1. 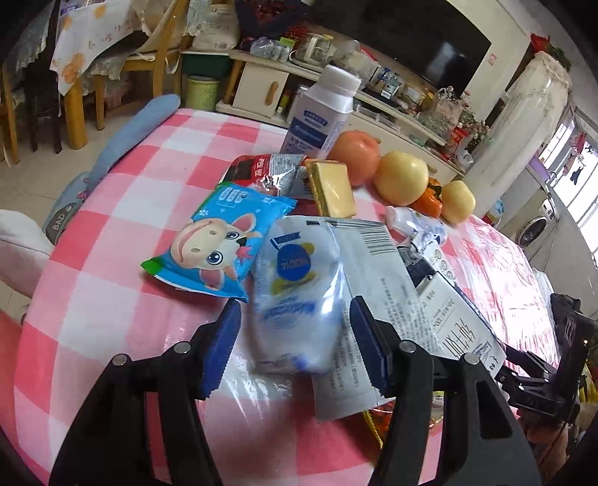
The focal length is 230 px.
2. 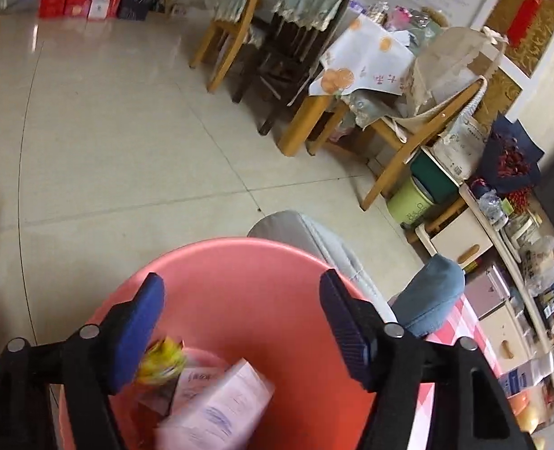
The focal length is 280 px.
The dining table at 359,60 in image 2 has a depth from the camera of 0.97 m.
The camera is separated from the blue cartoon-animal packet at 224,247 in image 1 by 0.14 m.
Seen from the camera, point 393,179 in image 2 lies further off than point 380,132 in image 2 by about 0.36 m.
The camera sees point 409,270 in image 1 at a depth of 0.20 m.
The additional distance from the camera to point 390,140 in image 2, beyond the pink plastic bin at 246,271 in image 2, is 0.98 m.
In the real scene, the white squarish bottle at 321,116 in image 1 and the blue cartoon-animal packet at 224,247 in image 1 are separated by 0.16 m, point to point.
